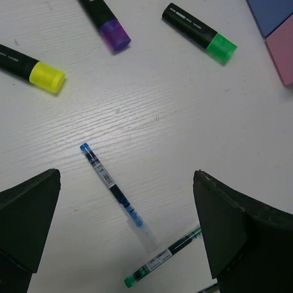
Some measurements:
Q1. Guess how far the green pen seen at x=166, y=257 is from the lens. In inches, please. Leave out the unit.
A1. 10.3

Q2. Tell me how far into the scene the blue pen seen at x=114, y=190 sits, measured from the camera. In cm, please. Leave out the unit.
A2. 26.2

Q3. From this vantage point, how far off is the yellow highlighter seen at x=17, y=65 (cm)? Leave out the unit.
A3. 25.8

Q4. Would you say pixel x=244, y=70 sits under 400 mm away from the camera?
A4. yes

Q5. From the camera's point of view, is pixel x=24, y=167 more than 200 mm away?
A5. yes

